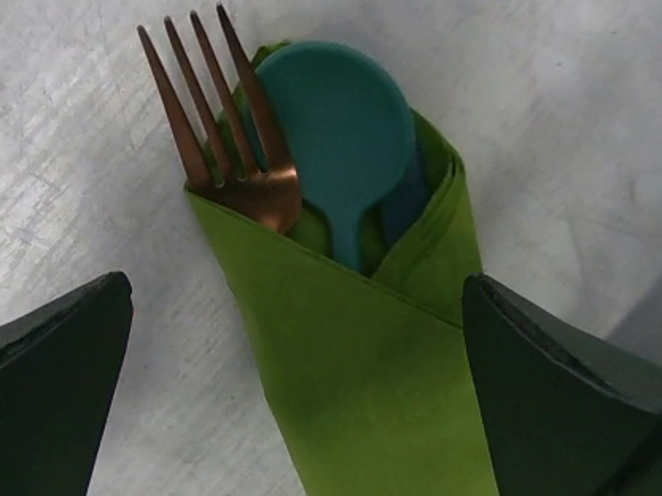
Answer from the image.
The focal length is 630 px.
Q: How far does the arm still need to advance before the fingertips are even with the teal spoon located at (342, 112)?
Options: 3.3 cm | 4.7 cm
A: 3.3 cm
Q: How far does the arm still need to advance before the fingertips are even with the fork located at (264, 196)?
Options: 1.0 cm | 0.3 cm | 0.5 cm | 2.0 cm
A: 2.0 cm
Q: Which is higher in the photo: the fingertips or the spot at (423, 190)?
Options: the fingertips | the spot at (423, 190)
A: the spot at (423, 190)
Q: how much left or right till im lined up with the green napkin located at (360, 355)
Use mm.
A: Right: 15 mm
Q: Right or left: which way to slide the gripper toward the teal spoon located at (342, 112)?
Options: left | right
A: right
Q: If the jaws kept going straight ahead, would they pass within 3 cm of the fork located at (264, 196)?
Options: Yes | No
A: Yes
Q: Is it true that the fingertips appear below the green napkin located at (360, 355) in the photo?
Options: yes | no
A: no
